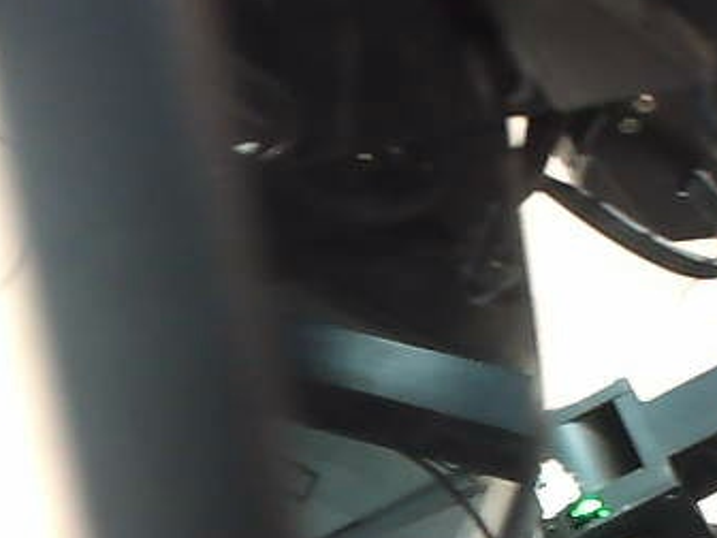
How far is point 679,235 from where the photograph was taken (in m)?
0.266

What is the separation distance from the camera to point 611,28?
0.112 meters

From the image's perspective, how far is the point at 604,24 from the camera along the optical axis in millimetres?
111

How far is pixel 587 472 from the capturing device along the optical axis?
0.402m

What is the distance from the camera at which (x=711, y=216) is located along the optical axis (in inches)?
10.20

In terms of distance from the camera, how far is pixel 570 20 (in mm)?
108

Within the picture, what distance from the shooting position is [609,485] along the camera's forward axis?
392mm

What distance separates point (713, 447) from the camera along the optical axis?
38.7 cm

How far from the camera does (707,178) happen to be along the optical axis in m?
0.256
